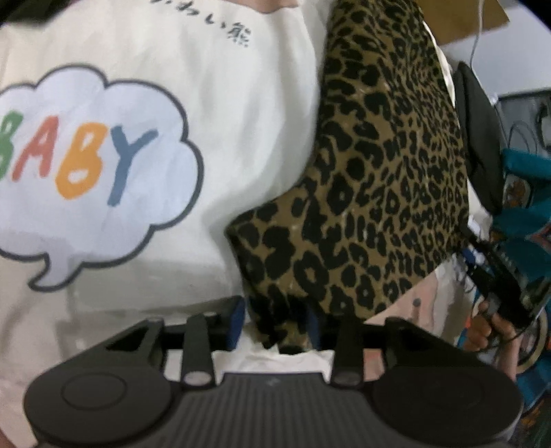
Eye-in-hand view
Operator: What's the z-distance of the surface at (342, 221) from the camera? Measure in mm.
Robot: 179 mm.
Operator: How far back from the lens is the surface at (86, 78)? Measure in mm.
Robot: 106 mm.
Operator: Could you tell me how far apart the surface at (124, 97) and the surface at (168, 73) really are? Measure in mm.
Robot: 33 mm.
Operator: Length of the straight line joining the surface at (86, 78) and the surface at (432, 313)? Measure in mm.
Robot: 421 mm.
